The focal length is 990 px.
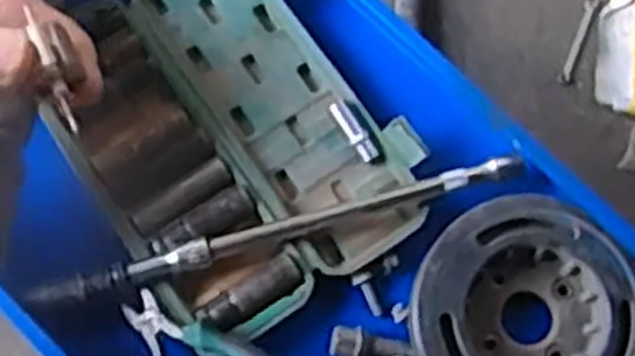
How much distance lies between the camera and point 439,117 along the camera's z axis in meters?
0.725

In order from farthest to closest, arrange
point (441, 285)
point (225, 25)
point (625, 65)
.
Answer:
point (625, 65) > point (225, 25) > point (441, 285)

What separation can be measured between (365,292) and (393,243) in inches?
1.62

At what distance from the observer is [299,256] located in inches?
27.89

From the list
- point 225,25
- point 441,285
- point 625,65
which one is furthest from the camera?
point 625,65

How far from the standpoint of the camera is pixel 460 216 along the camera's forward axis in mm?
685

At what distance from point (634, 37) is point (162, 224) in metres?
0.921

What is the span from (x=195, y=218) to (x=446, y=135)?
19.2cm

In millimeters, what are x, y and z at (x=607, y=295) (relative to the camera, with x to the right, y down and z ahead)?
(202, 82, 674)

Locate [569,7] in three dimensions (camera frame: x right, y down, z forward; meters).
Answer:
(0.369, -0.250, 1.428)

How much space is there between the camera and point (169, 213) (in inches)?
28.39

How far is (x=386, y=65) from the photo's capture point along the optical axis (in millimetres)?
742

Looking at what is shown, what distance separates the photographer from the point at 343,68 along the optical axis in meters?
0.747

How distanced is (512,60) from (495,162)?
0.744m

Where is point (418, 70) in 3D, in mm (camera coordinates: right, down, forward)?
(76, -81, 738)

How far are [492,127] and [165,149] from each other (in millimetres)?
240

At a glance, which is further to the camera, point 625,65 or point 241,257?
point 625,65

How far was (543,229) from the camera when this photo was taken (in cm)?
68.5

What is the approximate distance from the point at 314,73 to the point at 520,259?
21.1cm

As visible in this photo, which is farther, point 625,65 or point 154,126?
point 625,65

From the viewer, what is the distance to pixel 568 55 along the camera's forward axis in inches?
55.37

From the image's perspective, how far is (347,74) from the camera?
746mm

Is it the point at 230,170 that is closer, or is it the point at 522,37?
the point at 230,170
